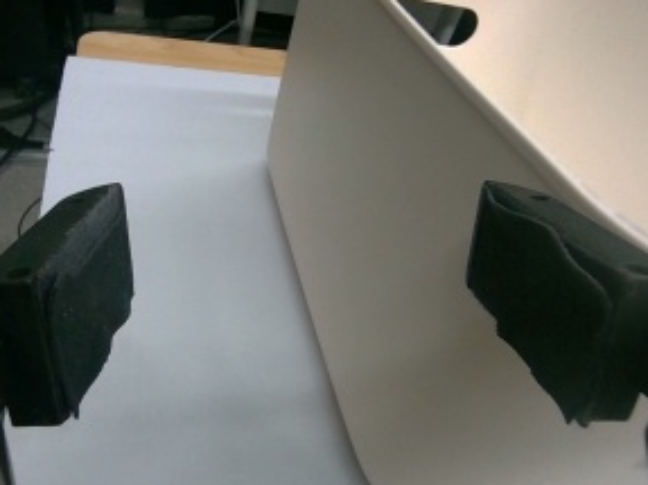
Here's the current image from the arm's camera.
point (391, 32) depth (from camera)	15.9 cm.
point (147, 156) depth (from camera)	30.1 cm.
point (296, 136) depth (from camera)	25.6 cm.
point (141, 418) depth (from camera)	18.9 cm.
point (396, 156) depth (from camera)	16.2 cm.
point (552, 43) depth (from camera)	32.0 cm.
